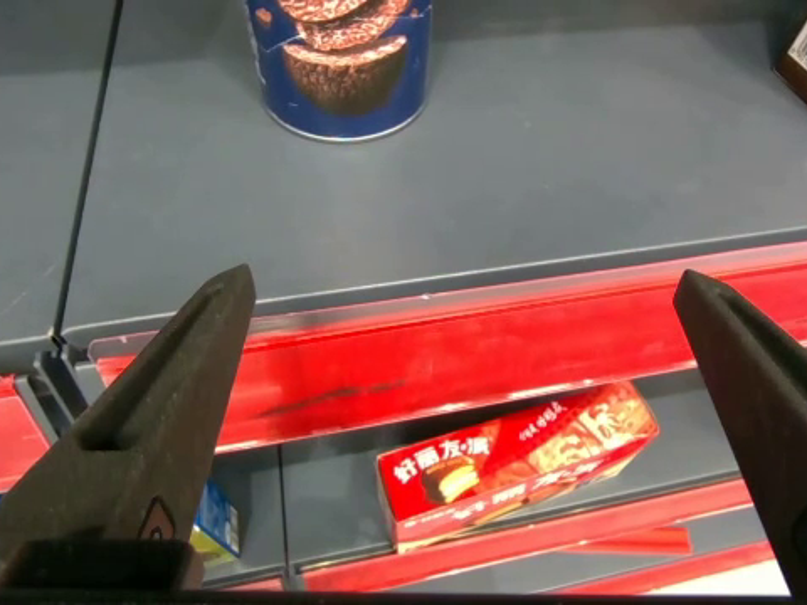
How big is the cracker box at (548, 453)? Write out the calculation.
Real size ≈ 22.9 cm
Endpoints: (386, 505), (654, 420)
Size in the image = √((654 − 386)² + (505 − 420)²) = 281 px
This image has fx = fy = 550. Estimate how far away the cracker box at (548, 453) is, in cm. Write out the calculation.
Distance from the camera = focal length × real size ÷ size in the image = 550 × 22.9 ÷ 281 = 44.8 cm
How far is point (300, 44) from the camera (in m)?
0.177
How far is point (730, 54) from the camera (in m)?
0.247
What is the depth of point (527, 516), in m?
0.507
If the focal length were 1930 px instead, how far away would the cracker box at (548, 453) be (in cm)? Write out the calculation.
Distance from the camera = focal length × real size ÷ size in the image = 1930 × 22.9 ÷ 281 = 157.3 cm
